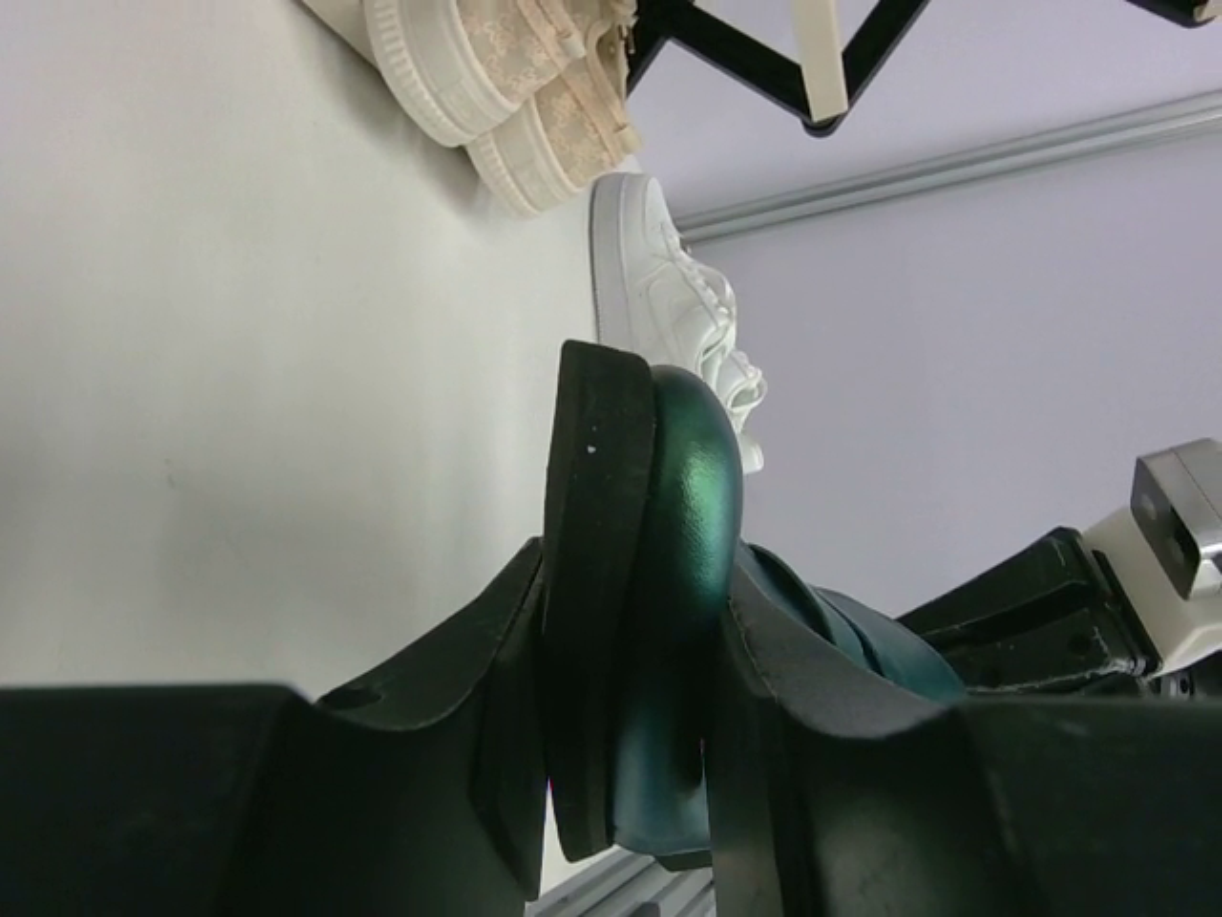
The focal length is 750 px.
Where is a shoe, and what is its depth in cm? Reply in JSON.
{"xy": [461, 62], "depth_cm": 33.9}
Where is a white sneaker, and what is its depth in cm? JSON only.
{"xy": [663, 306], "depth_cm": 65.1}
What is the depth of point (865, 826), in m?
0.050
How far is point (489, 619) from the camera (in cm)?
10.0
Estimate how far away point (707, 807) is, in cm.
11.8
